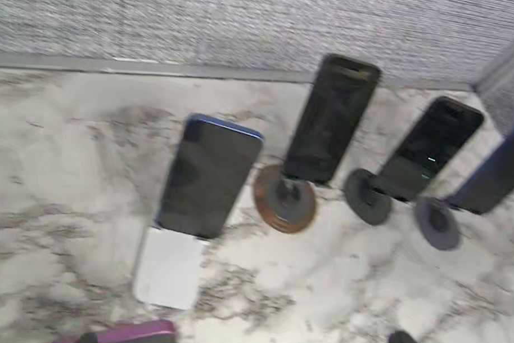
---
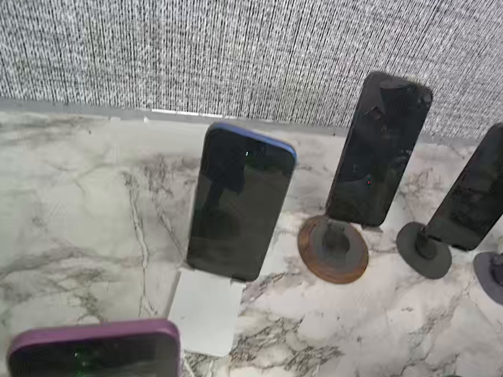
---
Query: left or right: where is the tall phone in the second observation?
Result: Right.
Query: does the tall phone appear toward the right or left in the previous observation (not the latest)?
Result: Right.
